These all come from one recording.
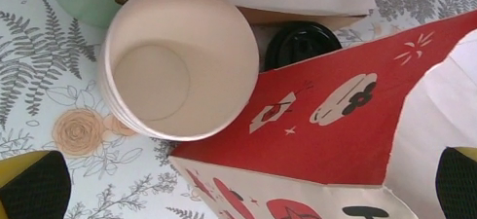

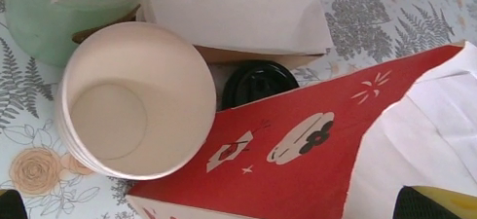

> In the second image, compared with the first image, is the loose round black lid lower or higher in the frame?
lower
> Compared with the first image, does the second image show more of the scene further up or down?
up
